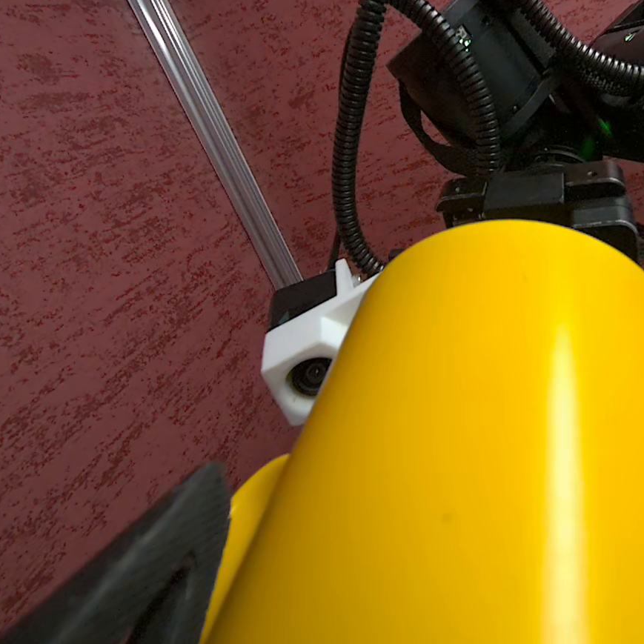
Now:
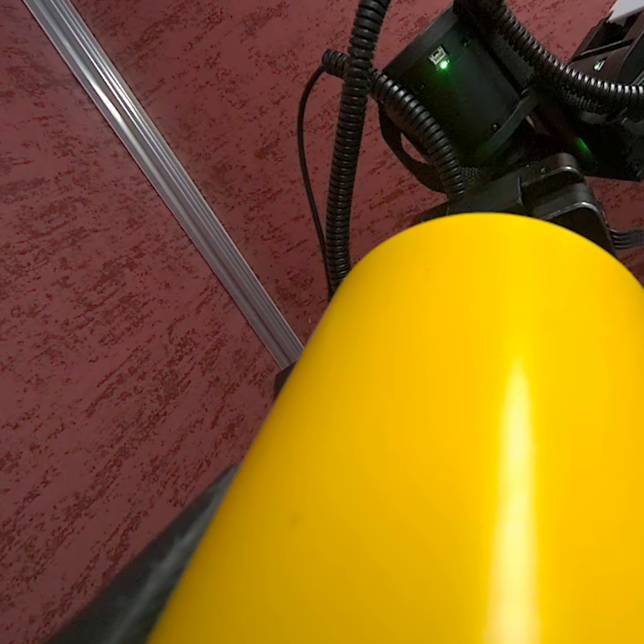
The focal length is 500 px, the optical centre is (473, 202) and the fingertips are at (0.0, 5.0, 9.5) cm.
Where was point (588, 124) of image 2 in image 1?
[609, 106]
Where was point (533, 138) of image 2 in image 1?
[553, 117]
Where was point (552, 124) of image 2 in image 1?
[573, 103]
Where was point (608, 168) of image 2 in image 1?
[627, 149]
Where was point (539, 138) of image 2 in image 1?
[558, 117]
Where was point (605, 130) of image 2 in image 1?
[626, 113]
